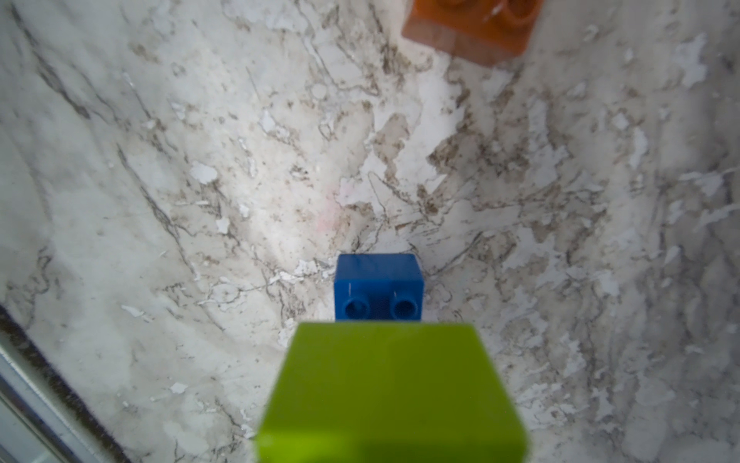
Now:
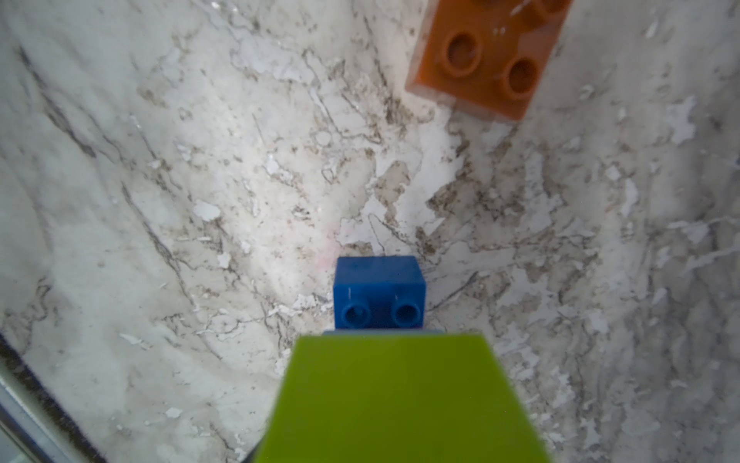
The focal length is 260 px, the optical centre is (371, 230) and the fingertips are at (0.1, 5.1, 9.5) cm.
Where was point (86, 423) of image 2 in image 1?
[92, 400]
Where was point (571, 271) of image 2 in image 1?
[579, 229]
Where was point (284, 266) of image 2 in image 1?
[284, 229]
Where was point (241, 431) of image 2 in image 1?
[246, 406]
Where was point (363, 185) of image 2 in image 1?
[362, 140]
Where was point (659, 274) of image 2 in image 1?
[671, 230]
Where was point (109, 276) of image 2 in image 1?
[108, 245]
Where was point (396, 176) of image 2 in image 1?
[394, 130]
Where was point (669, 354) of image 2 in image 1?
[683, 318]
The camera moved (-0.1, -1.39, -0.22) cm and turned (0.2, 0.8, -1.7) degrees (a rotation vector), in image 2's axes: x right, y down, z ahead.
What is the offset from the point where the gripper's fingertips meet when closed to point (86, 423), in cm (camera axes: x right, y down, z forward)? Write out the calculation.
Match in image 1: (92, 400)
Lens distortion: small, but non-square pixels can throw off triangulation
Depth by eye ≈ 12.5 cm
Right of the camera ≈ -13.8 cm
Down from the camera ≈ 8.7 cm
From the fingertips = (right, down, depth) − fingertips = (-13.8, 8.7, 12.5) − (0.1, 5.1, 9.5) = (-13.9, 3.6, 3.0) cm
Would closing now pinch that exact spot? no
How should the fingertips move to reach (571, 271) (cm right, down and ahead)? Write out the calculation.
Match in image 1: (579, 229)
Lens distortion: small
Corrected for the turn = (579, 229) rotated by (-0.2, -0.8, 1.7) degrees = (573, 236)
Disparity in y = 236 − 271 = -35 px
Pixels from centre = 236 − 230 = 6 px
Depth = (focal length × move down − pixels from centre × move ahead) / disparity = (260 × (-1.39) − 6 × (-0.22)) / (-35) = (-361.4 − (-1.32)) / (-35) = -360.08 / (-35) = 10.3 cm
Right of the camera = (x − centre x) × depth / focal length = (571 − 371) × 10.3 / 260 = 7.9 cm
Down from the camera = (y − centre y) × depth / focal length = (271 − 230) × 10.3 / 260 = 1.6 cm
From the fingertips = (right, down, depth) − fingertips = (7.9, 1.6, 10.3) − (0.1, 5.1, 9.5) = (7.8, -3.5, 0.8) cm
Would closing now pinch that exact spot? no
